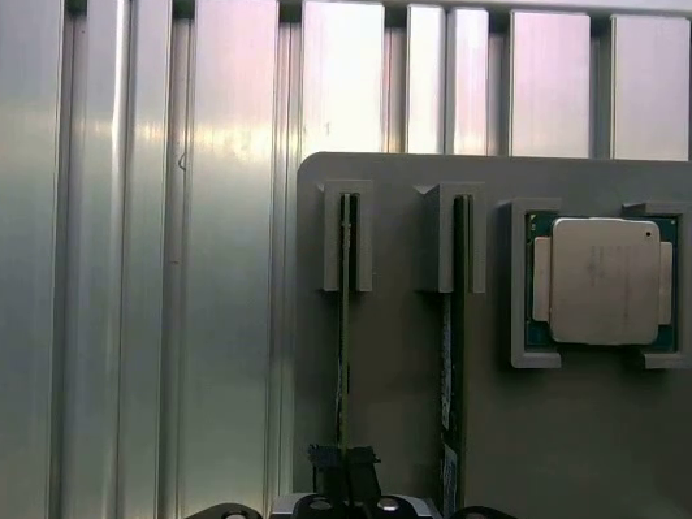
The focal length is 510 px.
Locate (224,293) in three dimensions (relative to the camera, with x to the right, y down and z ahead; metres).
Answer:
(-0.045, 0.012, 0.186)

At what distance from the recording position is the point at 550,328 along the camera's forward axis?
176 millimetres

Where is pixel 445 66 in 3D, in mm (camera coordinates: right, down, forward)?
(38, -74, 199)

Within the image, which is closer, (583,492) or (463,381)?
(463,381)

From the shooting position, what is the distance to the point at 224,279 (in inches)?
7.33

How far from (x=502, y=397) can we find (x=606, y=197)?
8.3 cm

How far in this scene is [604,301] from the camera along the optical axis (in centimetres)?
17.7

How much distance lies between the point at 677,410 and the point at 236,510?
0.170 m

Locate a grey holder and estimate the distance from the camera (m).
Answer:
(397, 383), 0.182 m

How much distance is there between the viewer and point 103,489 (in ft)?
0.588

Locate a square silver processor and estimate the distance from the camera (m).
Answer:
(605, 281), 0.177 m

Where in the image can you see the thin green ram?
[345, 344]

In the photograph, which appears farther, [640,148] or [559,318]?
[640,148]

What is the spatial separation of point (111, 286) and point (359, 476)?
4.53 inches

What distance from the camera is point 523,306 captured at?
178 mm

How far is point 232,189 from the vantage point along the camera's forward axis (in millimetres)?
188

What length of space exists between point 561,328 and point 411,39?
0.119 meters

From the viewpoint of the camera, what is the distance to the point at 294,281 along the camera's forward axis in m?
0.188

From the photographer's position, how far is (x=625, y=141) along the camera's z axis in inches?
7.96

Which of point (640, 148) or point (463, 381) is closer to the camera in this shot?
point (463, 381)
